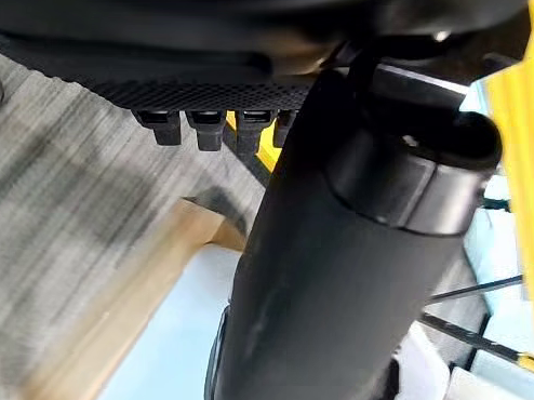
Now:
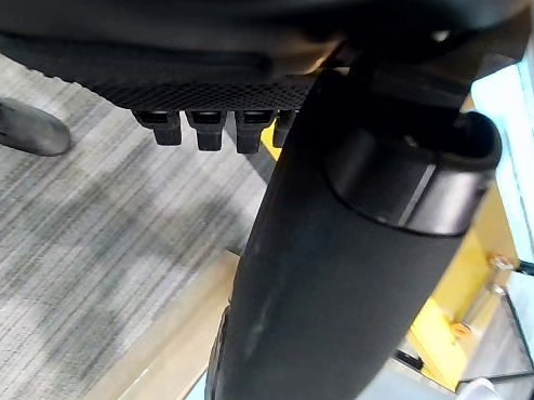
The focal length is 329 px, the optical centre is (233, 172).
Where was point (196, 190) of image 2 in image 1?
[144, 141]
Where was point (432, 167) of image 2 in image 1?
on the gripper
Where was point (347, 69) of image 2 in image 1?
on the gripper
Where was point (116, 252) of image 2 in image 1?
[68, 203]
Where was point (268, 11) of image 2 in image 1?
on the gripper
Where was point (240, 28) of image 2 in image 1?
on the gripper
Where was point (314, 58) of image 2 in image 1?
on the gripper
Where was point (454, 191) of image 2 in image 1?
on the gripper
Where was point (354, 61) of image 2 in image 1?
on the gripper
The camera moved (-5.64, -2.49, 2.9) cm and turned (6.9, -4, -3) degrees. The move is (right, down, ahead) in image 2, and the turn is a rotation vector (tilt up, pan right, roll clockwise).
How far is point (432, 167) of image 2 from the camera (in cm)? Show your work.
In image 1: it moves with the camera, so can't triangulate
Depth by eye ≈ 6.0 cm
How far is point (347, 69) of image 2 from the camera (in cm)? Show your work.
In image 1: it moves with the camera, so can't triangulate
Depth by eye ≈ 7.0 cm
